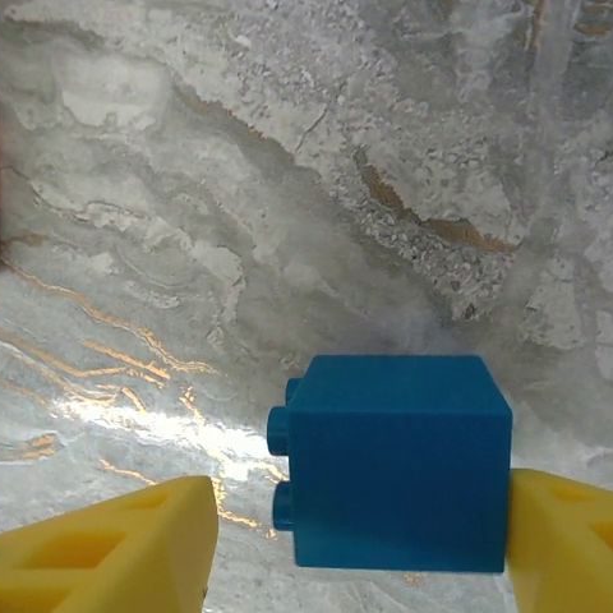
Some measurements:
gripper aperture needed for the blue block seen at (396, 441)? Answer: It's about 3.7 centimeters across.
